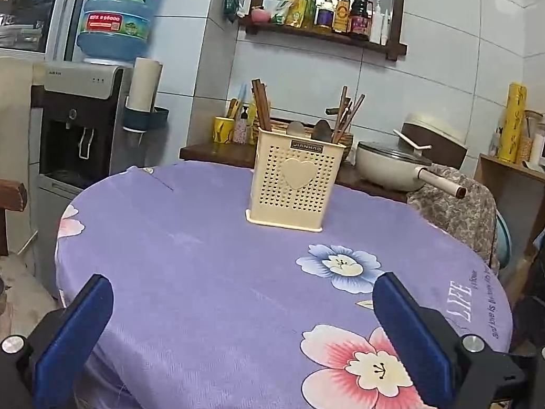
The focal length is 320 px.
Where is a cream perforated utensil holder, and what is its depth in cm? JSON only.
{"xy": [295, 170], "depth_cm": 51.2}
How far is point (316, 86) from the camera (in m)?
1.399
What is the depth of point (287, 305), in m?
0.321
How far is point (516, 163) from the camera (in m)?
1.045
